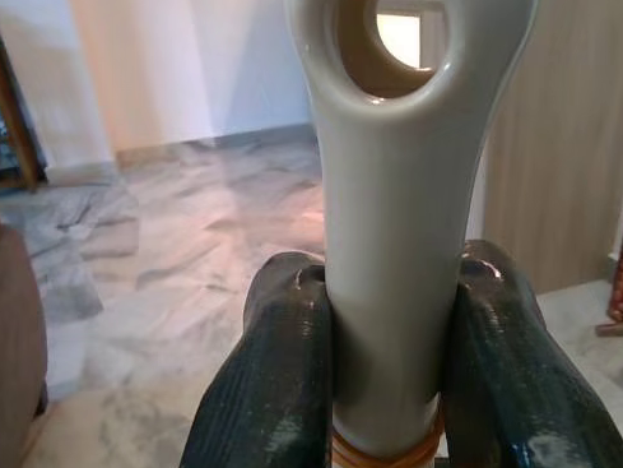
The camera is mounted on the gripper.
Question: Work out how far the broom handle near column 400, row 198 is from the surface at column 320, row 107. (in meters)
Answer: From the broom handle near column 400, row 198 to the surface at column 320, row 107 it is 0.015 meters.

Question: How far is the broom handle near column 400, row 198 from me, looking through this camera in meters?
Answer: The depth of the broom handle near column 400, row 198 is 0.066 meters.

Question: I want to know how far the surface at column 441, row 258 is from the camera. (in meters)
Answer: In this image, the depth of the surface at column 441, row 258 is roughly 0.071 meters.

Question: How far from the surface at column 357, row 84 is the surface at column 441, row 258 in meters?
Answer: Taking depth into account, the surface at column 441, row 258 and the surface at column 357, row 84 are 0.026 meters apart.

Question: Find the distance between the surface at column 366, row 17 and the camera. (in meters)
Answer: The surface at column 366, row 17 appears at a camera distance of 0.068 meters.

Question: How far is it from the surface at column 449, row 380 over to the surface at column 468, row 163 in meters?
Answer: The surface at column 449, row 380 and the surface at column 468, row 163 sit about 0.035 meters from each other.

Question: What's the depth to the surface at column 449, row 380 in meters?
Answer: In this image, the depth of the surface at column 449, row 380 is roughly 0.080 meters.

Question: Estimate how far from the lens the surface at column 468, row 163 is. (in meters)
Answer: From the lens, the surface at column 468, row 163 is about 0.066 meters away.

